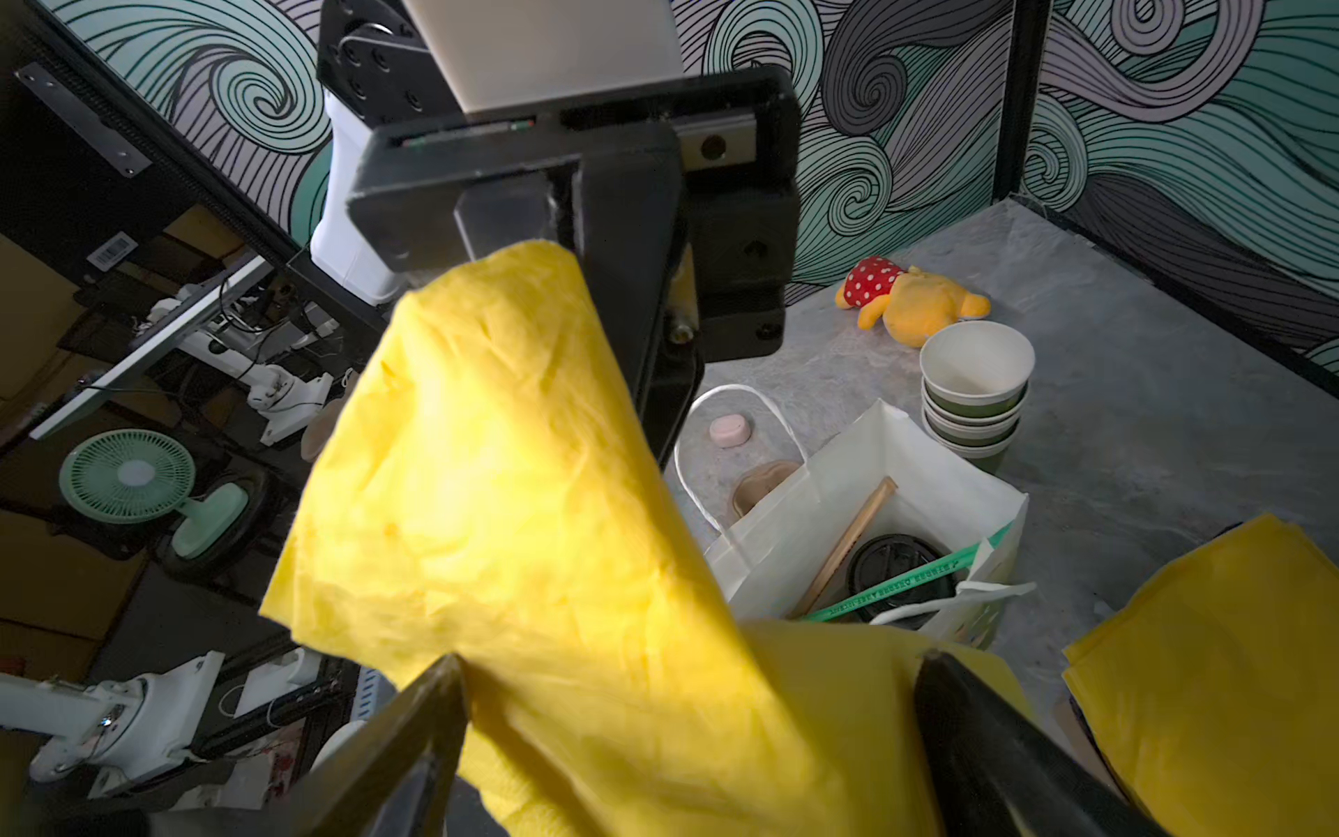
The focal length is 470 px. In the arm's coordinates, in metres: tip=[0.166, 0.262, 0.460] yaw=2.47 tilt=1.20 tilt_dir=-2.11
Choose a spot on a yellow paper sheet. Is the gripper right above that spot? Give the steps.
Yellow paper sheet: at (507, 507)
Going straight down, the gripper lands at: (683, 681)
Offset right in the picture: about -0.013 m
Offset up in the picture: about 0.013 m
Picture right, in the arm's axes = (cos(yaw), sin(yaw)) = (cos(2.47), sin(2.47)) = (-0.783, 0.622)
Picture up, in the arm's axes = (-sin(yaw), cos(yaw)) = (-0.622, -0.783)
Move = offset right * picture right + offset up * picture up = -0.013 * (-0.783, 0.622) + 0.013 * (-0.622, -0.783) = (0.002, -0.018) m
Target = tip + move = (0.166, 0.262) + (0.002, -0.018) = (0.168, 0.244) m
Length of the move = sqrt(0.002^2 + (-0.018)^2) = 0.018 m
Lined up (within 0.02 m)? 0.018 < 0.02, so yes
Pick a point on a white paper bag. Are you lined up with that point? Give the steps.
White paper bag: at (904, 465)
Going straight down, the gripper lands at: (683, 681)
Offset right in the picture: about 0.101 m
Offset up in the picture: about 0.188 m
Picture right, in the arm's axes = (cos(yaw), sin(yaw)) = (cos(2.47), sin(2.47)) = (-0.783, 0.622)
Picture up, in the arm's axes = (-sin(yaw), cos(yaw)) = (-0.622, -0.783)
Move = offset right * picture right + offset up * picture up = 0.101 * (-0.783, 0.622) + 0.188 * (-0.622, -0.783) = (-0.196, -0.084) m
Target = tip + move = (0.166, 0.262) + (-0.196, -0.084) = (-0.030, 0.178) m
Length of the move = sqrt((-0.196)^2 + (-0.084)^2) = 0.213 m
Lined up (within 0.02 m)? 0.213 >= 0.02, so no
